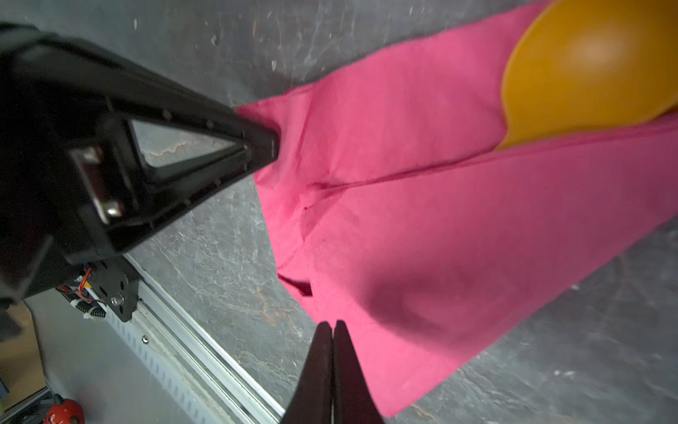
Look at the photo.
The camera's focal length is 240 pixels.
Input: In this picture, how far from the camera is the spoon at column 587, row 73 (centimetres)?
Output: 7.4 cm
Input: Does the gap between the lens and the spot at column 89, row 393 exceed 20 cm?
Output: Yep
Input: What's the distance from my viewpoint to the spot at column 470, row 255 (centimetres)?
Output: 9.3 cm
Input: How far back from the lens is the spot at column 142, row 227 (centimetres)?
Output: 9.9 cm
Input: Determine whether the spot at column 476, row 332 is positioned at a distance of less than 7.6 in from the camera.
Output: Yep
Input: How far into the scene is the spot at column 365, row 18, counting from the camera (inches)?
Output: 4.1 in
